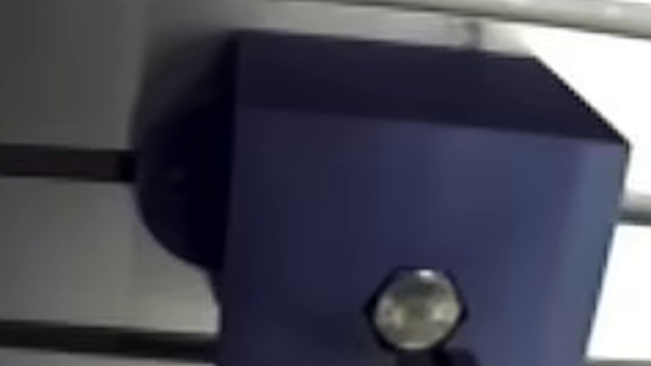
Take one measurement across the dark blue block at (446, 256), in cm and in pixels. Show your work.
True span ≈ 7.3 cm
Edge pixels: (225, 245), (604, 264)
Apparent span = √((604 - 225)² + (264 - 245)²) = 379 px
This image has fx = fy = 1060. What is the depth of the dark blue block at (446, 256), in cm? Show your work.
Distance = focal length × true span / apparent span = 1060 × 7.3 / 379 = 20.4 cm
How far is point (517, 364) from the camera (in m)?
0.205
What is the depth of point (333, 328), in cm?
20.1
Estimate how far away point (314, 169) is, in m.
0.188
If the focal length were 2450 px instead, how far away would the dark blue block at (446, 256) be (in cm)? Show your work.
Distance = focal length × true span / apparent span = 2450 × 7.3 / 379 = 47.2 cm
